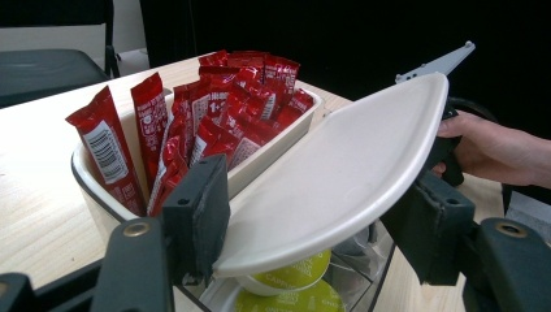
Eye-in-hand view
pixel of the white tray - <87, 182>
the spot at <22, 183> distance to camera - 0.278 meters
